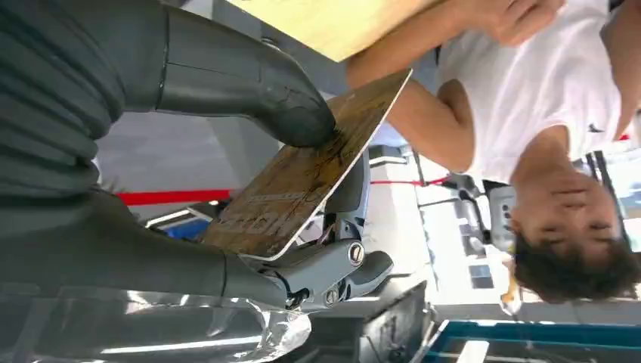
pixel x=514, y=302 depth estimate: 1669 millimetres
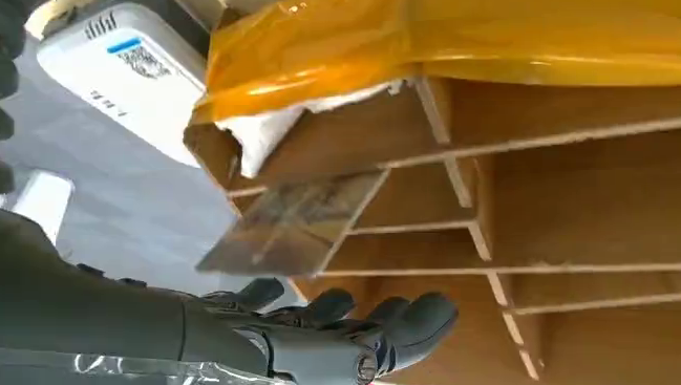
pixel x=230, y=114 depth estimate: 171 millimetres
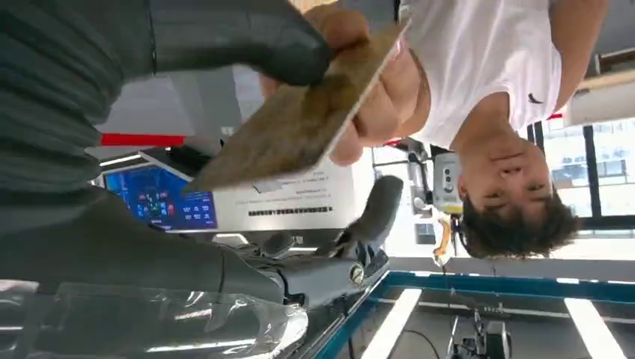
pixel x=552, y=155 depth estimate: 4265 millimetres
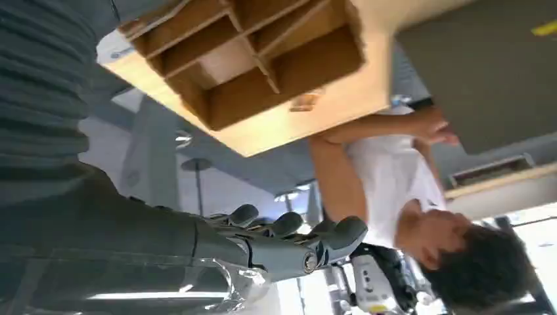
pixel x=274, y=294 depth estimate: 4781 millimetres
